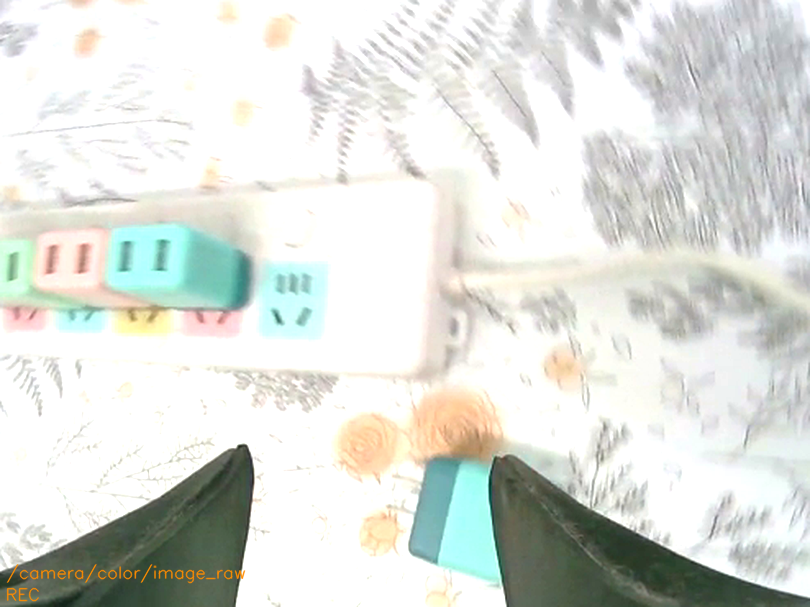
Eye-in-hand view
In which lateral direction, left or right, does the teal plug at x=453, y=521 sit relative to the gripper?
right
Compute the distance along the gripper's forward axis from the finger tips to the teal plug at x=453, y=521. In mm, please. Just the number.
35
